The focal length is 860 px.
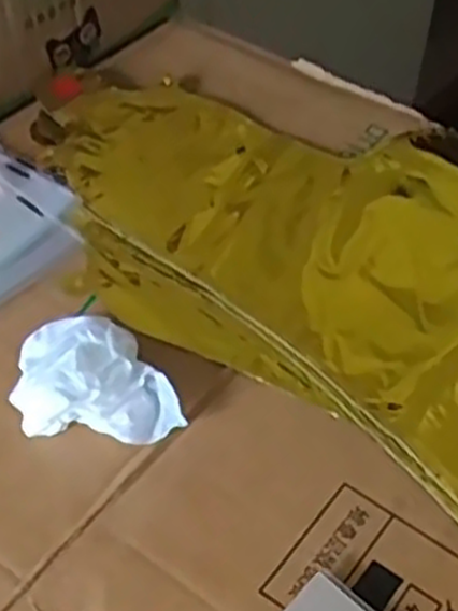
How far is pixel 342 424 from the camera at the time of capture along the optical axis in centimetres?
39.3

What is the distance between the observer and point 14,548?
0.349 m

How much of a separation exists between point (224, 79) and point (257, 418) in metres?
0.266

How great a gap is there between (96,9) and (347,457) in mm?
332

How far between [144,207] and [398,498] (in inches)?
8.55

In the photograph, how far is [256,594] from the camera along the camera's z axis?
338mm

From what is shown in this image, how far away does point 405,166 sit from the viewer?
50.9cm

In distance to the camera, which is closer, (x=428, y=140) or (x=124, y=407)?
(x=124, y=407)

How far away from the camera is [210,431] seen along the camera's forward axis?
1.271 feet

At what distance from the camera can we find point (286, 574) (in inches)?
13.50

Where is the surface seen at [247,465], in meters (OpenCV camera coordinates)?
(0.008, 0.071, 0.376)

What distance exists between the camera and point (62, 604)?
333 millimetres

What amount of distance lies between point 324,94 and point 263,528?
12.12 inches

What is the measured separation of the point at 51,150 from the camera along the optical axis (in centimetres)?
50.8

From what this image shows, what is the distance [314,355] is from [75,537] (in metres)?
0.142

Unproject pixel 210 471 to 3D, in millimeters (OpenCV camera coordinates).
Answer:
(-8, 73, 373)

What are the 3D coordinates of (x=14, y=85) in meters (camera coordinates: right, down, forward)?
(-0.122, -0.122, 0.535)

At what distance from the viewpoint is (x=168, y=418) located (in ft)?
1.252

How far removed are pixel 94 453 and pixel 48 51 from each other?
27.4 cm
